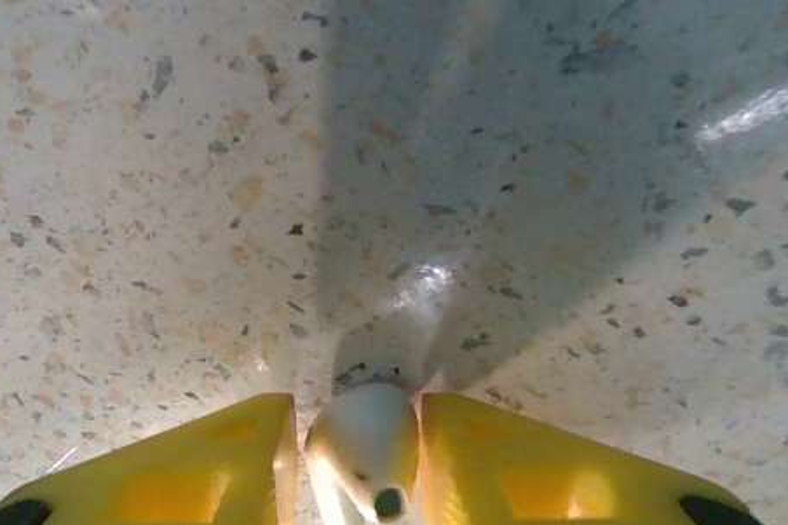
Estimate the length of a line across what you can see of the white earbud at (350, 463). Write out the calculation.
Actual size: about 1.4 cm
Edge pixels: (307, 463), (415, 463)
Size in the image = 415 - 307 = 108 px
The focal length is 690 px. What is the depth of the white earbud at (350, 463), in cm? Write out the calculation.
Distance = focal length * actual size / size in the image = 690 * 1.4 / 108 = 8.9 cm
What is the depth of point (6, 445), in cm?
11.4
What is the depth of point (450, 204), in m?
0.08
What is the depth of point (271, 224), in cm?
8.4
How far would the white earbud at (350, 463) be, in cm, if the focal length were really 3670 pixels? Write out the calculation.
Distance = focal length * actual size / size in the image = 3670 * 1.4 / 108 = 47.6 cm
